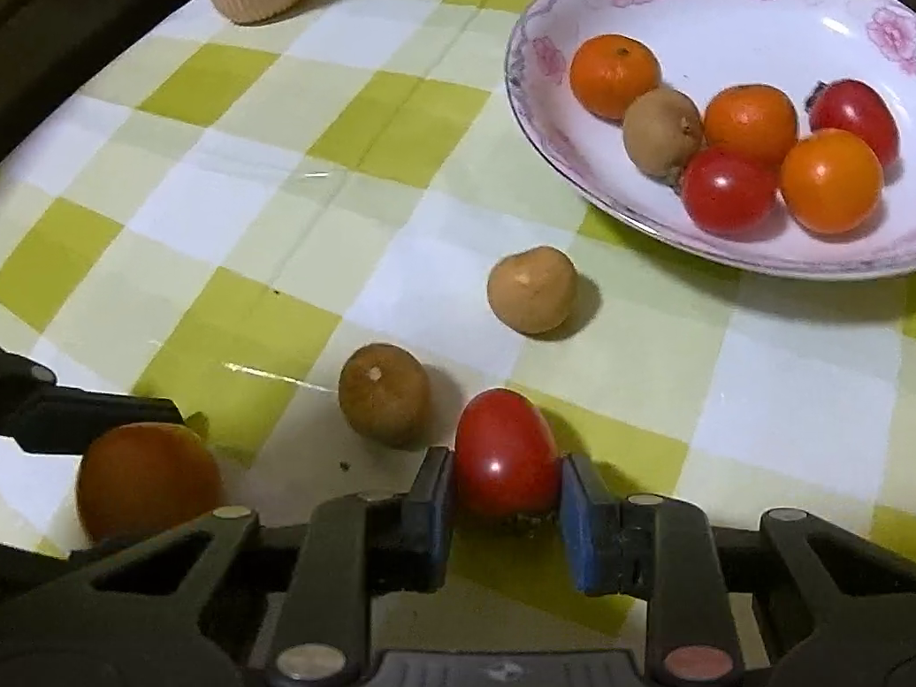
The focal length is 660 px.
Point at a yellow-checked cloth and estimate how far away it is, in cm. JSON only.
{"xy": [244, 205], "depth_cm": 23.2}
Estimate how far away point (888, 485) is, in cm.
15.7
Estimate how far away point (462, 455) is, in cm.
14.0
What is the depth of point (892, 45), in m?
0.224
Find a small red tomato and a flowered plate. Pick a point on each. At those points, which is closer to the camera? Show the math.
Small red tomato: at (505, 448), depth: about 13.6 cm
Flowered plate: at (726, 13), depth: about 25.4 cm
Depths: 13.6 < 25.4
Answer: small red tomato
